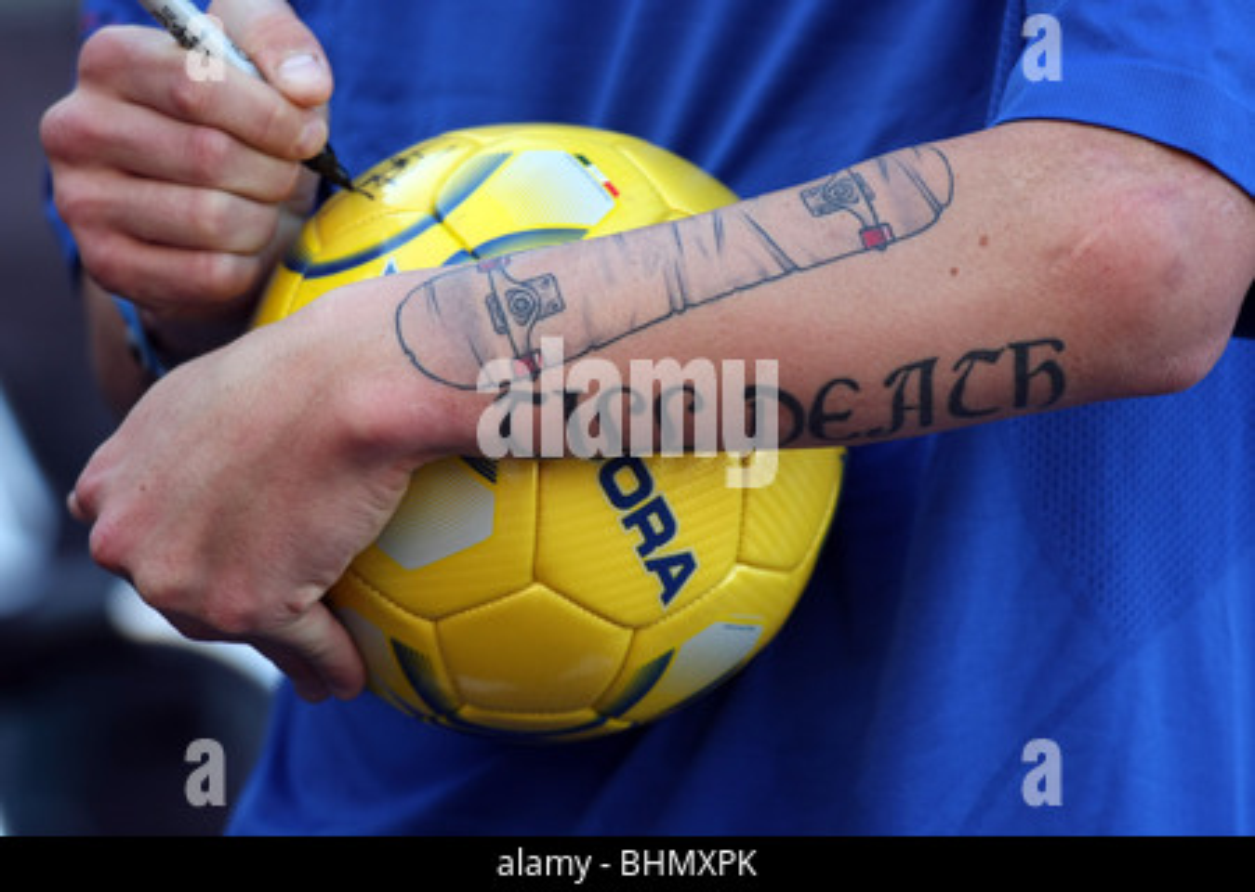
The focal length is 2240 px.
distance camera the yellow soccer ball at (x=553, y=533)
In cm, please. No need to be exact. Around 78cm.
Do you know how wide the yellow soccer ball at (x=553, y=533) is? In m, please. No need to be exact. Maybe 0.22m.
